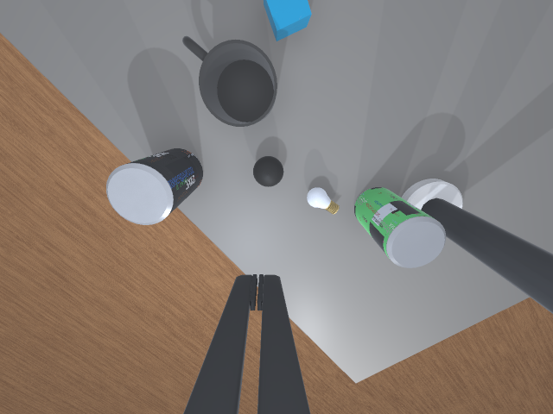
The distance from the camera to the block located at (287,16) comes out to 25.4 centimetres.
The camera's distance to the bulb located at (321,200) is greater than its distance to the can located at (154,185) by 10.7 centimetres.
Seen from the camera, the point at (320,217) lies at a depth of 38.3 centimetres.
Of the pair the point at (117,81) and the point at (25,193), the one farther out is the point at (25,193).
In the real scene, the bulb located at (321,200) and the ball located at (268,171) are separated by 9.0 centimetres, point to point.
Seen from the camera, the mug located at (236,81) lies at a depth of 30.7 centimetres.
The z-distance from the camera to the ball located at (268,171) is 31.1 centimetres.
